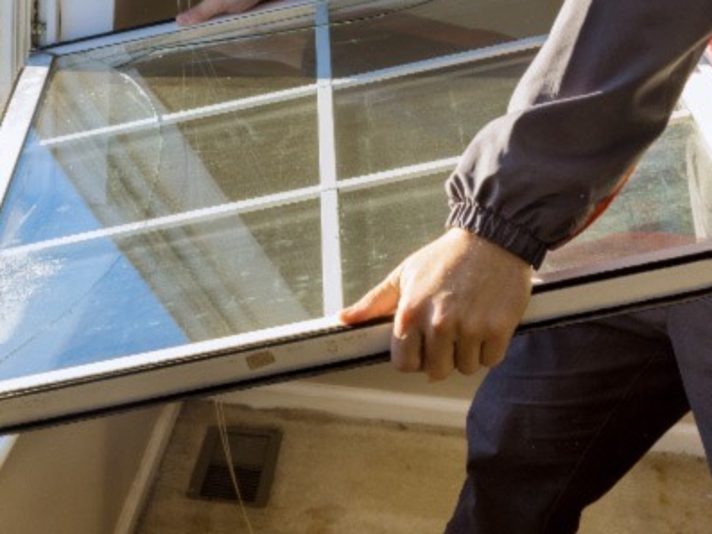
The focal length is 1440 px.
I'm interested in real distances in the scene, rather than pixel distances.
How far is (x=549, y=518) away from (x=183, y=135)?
70cm

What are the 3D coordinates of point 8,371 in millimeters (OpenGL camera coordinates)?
(-318, -96, -1305)

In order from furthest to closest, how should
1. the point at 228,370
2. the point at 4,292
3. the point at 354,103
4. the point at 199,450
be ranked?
the point at 199,450, the point at 354,103, the point at 4,292, the point at 228,370

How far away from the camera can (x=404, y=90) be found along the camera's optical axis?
5.76 ft

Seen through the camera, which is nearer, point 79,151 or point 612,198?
point 612,198

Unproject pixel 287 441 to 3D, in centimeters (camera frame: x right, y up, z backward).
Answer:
(-14, -35, -287)

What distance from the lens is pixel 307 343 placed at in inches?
48.4

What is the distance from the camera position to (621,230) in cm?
139

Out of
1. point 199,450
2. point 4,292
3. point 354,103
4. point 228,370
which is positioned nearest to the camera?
point 228,370

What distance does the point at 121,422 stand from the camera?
2.46 meters

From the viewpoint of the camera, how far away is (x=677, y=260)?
1224 millimetres

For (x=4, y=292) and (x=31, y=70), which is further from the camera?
(x=31, y=70)

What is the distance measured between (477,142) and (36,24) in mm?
1064

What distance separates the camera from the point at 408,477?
9.12ft

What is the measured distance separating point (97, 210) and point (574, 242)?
56 centimetres

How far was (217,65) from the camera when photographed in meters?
1.92

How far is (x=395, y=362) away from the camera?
1.22 metres

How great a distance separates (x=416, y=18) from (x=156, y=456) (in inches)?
44.8

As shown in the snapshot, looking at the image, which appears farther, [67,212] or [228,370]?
[67,212]

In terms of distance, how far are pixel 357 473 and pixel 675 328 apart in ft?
3.86

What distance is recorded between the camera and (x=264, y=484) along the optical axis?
107 inches

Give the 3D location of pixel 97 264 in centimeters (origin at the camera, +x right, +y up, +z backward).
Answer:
(-27, 0, -150)

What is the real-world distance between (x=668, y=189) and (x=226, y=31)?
2.55 ft
